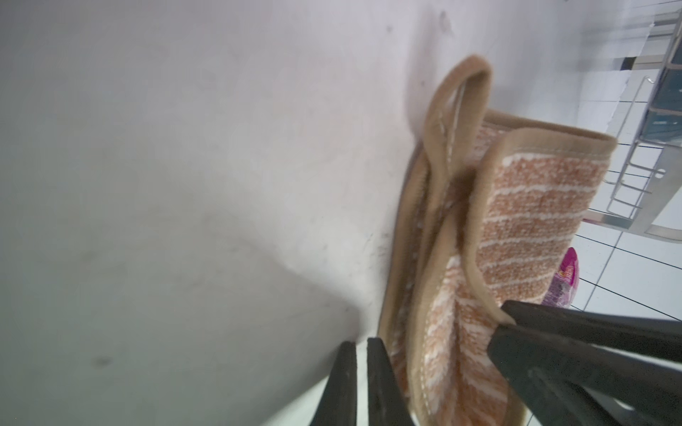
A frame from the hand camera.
In terms of depth, which comes first from the camera: the point at (x=537, y=27) or the point at (x=501, y=330)?
=> The point at (x=501, y=330)
In terms of depth, which comes first from the camera: the point at (x=469, y=331) or the point at (x=561, y=98)?
=> The point at (x=469, y=331)
In terms of depth, which comes first from the camera: the point at (x=97, y=34) or the point at (x=534, y=171)?
=> The point at (x=97, y=34)
What's the as-the-crow-flies distance from the point at (x=544, y=37) to the point at (x=501, y=330)? (in inches)
=> 5.4 inches
What distance separates the point at (x=544, y=37) from the camera? (in inches)
=> 4.8 inches
dist the point at (x=469, y=331) to the point at (x=534, y=171)? (in inches)
=> 2.7 inches
